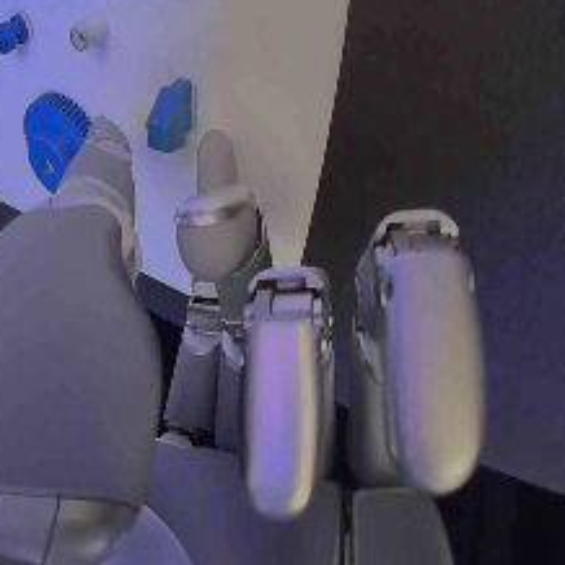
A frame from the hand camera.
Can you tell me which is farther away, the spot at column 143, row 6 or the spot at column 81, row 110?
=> The spot at column 81, row 110 is further away.
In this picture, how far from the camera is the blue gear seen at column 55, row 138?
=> That's 16.1 cm.
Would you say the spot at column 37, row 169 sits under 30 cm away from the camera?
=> yes
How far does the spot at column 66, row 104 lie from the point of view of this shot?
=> Estimated at 15.8 cm.
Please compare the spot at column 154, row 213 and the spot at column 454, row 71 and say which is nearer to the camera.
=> That's the spot at column 454, row 71.
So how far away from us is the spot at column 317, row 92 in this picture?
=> It's roughly 12.9 cm from the lens.
